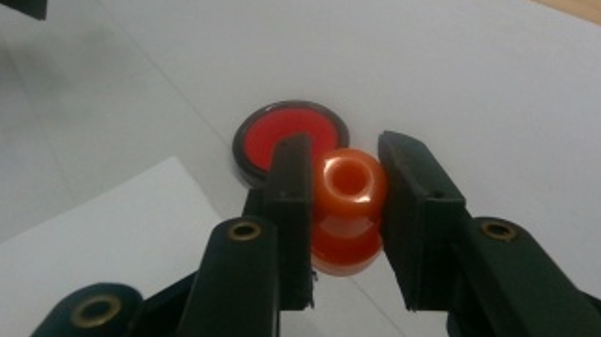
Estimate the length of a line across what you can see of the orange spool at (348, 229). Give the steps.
Real size: about 3.0 cm
Endpoints: (346, 275), (352, 151)
Size in pixels = sqrt((352 - 346)^2 + (275 - 151)^2) = 124 px
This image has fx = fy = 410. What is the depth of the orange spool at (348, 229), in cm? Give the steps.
Distance from the camera = focal length * real size / size in pixels = 410 * 3.0 / 124 = 9.9 cm
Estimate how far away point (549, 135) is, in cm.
24.7
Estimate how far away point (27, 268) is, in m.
0.21
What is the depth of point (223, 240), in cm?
6.8
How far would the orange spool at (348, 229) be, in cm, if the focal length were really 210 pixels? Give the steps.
Distance from the camera = focal length * real size / size in pixels = 210 * 3.0 / 124 = 5.1 cm
